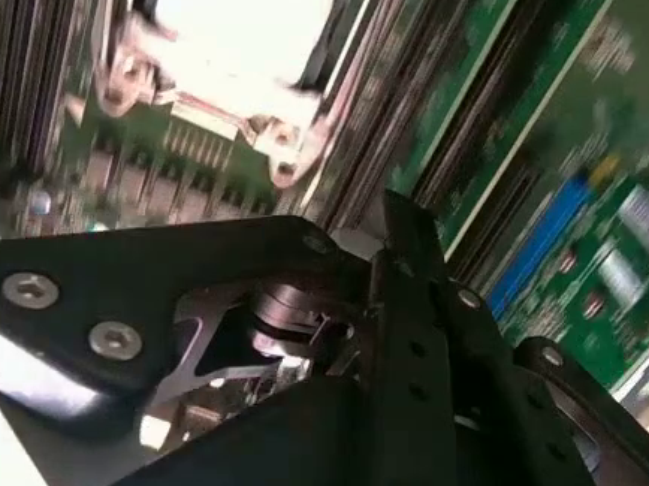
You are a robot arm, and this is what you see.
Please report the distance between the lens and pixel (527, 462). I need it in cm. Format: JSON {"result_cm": 7.9}
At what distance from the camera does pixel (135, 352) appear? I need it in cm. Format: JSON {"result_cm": 7.6}
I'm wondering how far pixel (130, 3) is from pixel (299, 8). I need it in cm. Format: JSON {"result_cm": 4.6}
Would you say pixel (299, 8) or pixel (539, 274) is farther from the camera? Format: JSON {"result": "pixel (539, 274)"}
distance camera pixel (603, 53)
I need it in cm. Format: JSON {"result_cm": 16.8}
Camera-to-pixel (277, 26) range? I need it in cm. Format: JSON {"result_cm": 16.4}
